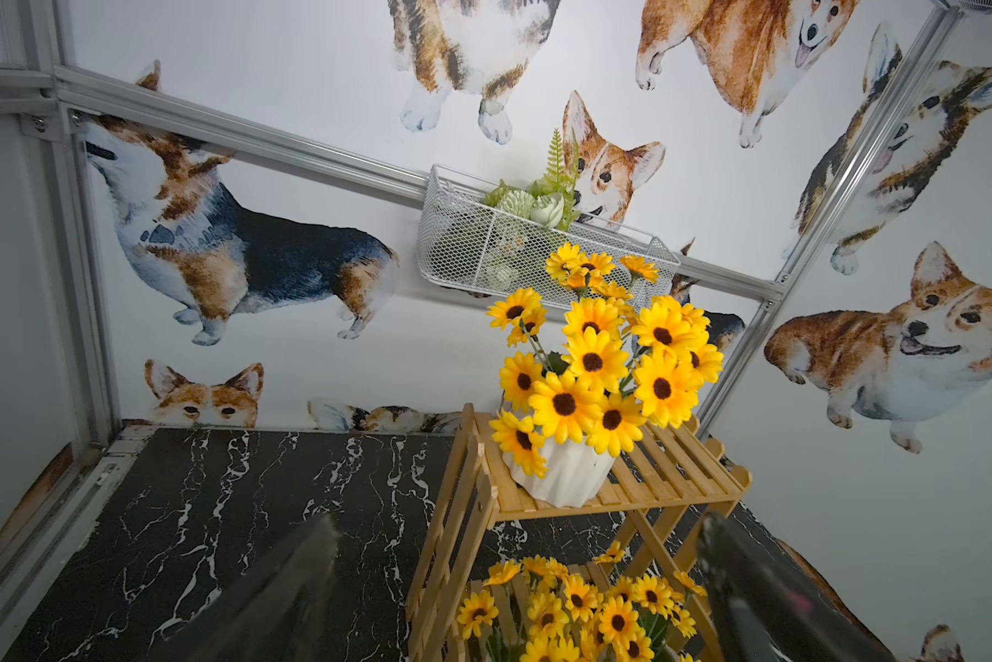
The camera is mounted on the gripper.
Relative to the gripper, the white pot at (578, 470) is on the right.
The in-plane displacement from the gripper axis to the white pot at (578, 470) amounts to 1.8 inches to the right and 4.8 inches down.
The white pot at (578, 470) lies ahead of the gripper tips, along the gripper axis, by 5.2 inches.
